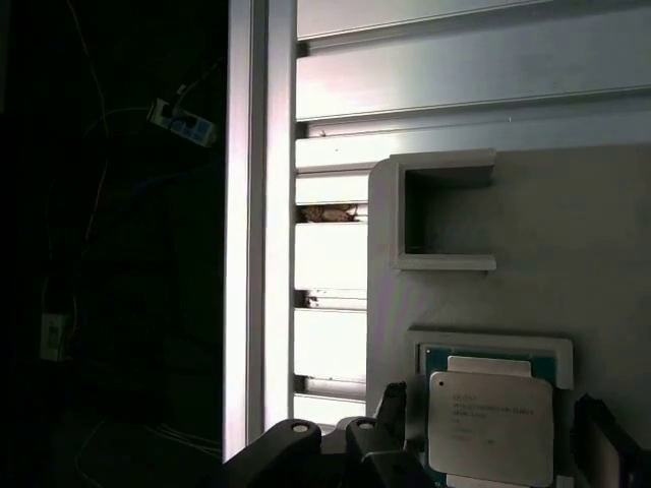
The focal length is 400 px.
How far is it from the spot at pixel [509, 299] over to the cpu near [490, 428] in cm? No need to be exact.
4 centimeters

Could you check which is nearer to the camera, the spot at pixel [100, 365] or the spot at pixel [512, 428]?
The spot at pixel [512, 428]

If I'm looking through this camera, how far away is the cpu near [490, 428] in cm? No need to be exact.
13 centimeters

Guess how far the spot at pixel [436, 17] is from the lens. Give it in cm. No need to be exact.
15 centimeters

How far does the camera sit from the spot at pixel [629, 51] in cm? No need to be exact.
13 centimeters

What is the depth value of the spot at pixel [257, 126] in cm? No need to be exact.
18 centimeters

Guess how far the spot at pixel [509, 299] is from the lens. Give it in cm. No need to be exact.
14 centimeters

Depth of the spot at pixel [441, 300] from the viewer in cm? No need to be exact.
15 centimeters

